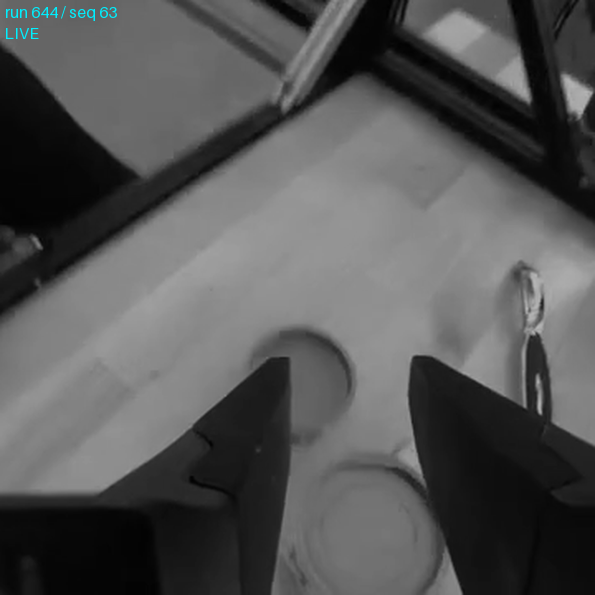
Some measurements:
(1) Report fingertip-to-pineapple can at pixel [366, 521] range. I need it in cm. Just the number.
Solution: 13.5
